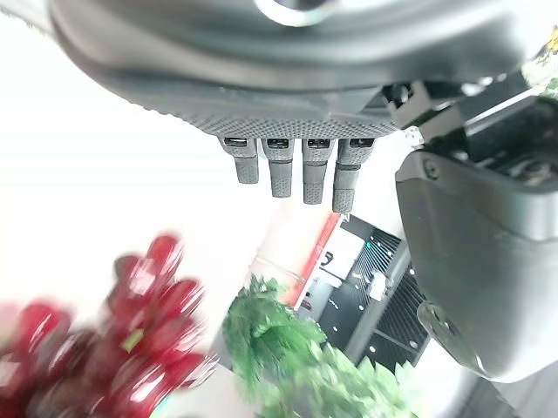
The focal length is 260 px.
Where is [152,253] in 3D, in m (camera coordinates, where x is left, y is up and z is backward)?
(0.073, -0.019, -0.137)

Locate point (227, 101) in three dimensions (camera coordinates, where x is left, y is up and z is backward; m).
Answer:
(0.015, 0.026, -0.059)

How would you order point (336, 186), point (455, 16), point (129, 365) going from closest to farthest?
1. point (455, 16)
2. point (129, 365)
3. point (336, 186)

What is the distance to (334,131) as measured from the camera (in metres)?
0.081

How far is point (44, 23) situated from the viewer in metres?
0.171

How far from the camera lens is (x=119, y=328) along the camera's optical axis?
113 mm

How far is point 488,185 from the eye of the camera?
0.048 m

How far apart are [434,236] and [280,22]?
0.059m

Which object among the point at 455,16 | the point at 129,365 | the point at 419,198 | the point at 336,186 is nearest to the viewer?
the point at 455,16

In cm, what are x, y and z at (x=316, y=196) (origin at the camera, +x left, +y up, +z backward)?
(-1.6, 1.4, -18.0)

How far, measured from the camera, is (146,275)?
0.424 feet

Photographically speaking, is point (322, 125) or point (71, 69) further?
point (71, 69)

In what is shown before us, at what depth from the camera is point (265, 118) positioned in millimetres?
71

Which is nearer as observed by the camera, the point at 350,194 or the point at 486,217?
the point at 486,217

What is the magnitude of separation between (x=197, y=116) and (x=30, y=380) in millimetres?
115

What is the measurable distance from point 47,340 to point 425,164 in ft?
0.471

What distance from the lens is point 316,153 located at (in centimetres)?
11.6

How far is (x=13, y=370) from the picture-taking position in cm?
9.2

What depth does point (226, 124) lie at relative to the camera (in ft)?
0.252

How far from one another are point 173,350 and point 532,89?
13.9 cm

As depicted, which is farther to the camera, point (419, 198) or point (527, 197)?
point (419, 198)

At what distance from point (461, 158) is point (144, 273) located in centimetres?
13.7

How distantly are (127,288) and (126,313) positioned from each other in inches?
0.45
